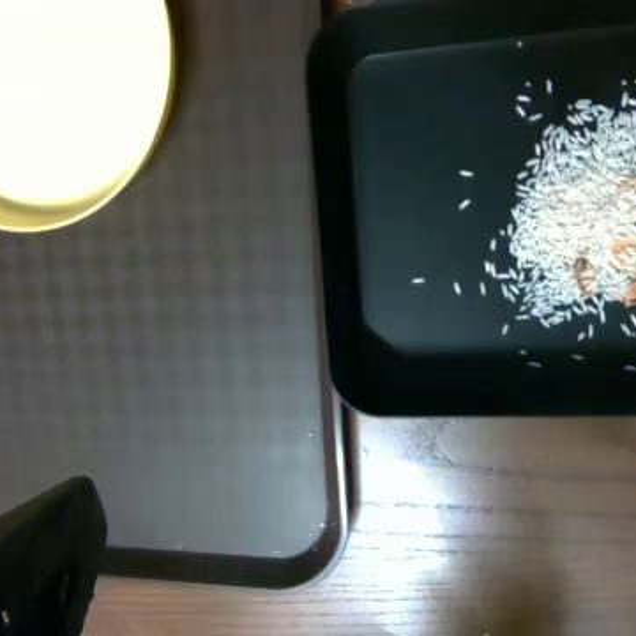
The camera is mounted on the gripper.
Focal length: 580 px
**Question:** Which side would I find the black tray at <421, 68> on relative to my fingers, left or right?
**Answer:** Right.

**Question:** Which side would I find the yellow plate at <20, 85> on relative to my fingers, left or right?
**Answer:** Left.

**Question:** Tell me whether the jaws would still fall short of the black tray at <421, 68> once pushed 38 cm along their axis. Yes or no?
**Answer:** No.

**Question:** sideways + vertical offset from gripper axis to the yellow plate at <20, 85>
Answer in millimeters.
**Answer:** 200 mm to the left, then 56 mm up.

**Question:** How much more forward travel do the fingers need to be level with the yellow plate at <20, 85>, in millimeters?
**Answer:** ~268 mm.

